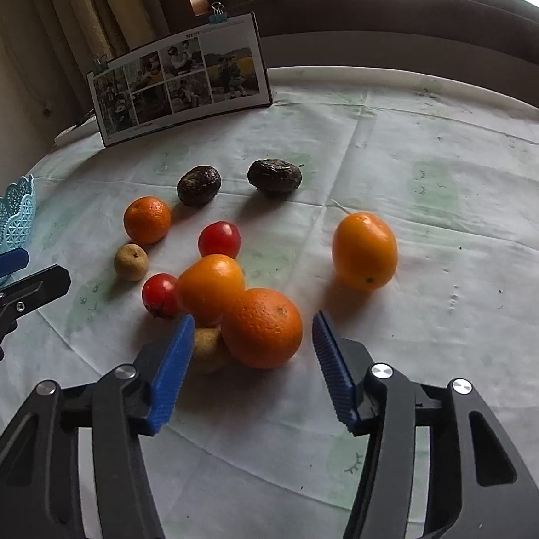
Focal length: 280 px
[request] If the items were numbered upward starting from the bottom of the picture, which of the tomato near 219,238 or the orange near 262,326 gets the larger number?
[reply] the tomato
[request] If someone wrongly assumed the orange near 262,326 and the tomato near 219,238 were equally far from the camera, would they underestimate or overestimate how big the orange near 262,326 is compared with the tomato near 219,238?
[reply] overestimate
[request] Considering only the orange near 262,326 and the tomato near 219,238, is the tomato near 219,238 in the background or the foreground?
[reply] the background
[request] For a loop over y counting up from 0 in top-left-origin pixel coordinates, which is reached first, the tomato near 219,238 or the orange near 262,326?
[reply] the tomato
